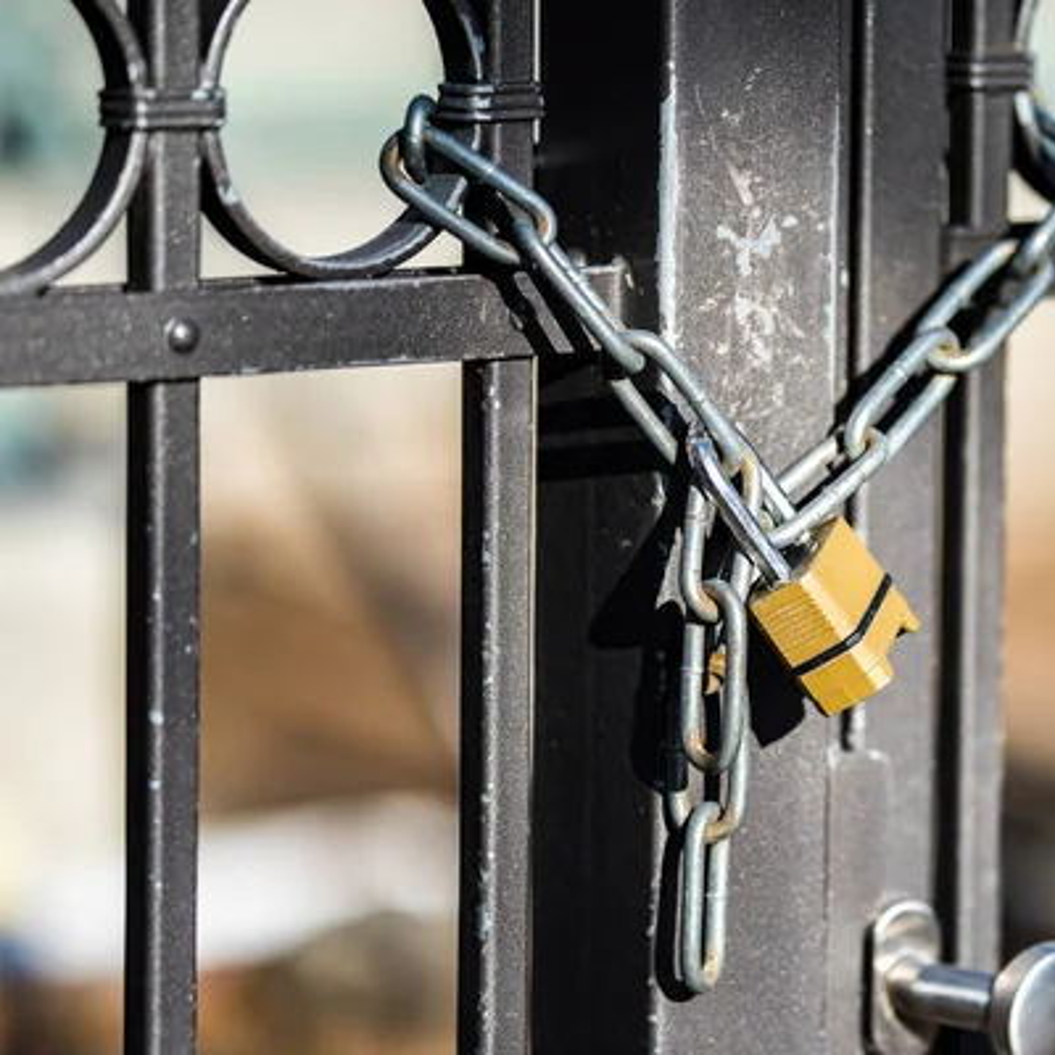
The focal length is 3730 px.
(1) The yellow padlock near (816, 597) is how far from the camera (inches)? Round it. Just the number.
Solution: 33
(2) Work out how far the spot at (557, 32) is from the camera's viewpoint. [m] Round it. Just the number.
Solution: 0.89
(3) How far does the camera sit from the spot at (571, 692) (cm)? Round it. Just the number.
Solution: 91
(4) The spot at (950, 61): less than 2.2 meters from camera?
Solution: Yes.
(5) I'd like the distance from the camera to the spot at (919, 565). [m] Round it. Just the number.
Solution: 0.96
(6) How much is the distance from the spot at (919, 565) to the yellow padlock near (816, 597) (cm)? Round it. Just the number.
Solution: 12
